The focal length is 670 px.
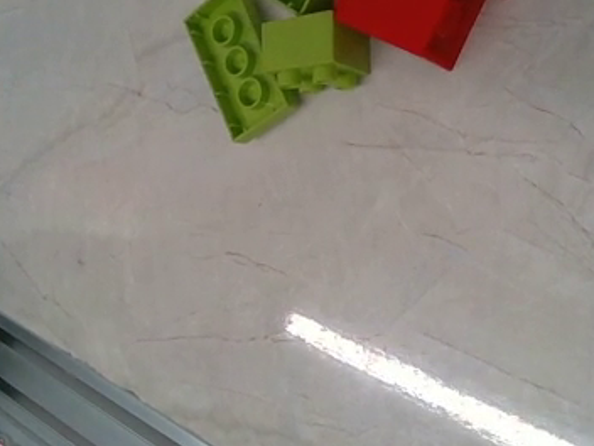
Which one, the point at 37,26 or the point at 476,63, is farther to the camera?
the point at 37,26

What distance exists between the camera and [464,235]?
250mm

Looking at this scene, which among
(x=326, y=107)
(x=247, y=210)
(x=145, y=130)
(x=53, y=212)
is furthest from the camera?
(x=53, y=212)

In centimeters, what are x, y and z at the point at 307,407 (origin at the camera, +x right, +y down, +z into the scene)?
(0.5, 8.1, 28.8)

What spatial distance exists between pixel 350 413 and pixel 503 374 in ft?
0.23

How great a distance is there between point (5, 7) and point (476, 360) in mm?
332

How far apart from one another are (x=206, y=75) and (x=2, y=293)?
204 millimetres

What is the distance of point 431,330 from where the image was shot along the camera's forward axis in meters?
0.26

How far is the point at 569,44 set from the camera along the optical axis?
8.99 inches

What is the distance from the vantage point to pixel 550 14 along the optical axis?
0.760 feet

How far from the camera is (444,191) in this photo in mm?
253

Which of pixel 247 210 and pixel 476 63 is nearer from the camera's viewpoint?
pixel 476 63

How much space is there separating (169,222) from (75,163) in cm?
7.6

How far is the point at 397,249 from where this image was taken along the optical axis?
0.867 ft

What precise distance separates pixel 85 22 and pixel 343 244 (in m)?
0.19

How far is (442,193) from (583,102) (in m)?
0.06

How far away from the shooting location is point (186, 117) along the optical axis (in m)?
0.32

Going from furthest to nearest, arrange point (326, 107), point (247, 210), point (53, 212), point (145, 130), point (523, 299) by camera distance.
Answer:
point (53, 212) → point (145, 130) → point (247, 210) → point (326, 107) → point (523, 299)

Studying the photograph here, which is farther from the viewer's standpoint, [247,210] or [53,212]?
[53,212]

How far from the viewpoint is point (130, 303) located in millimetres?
344

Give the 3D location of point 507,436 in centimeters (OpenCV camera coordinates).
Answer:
(7.8, 7.9, 24.3)

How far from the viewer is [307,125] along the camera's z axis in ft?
0.93

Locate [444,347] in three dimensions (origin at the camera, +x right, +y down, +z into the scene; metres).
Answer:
(0.057, 0.048, 0.255)
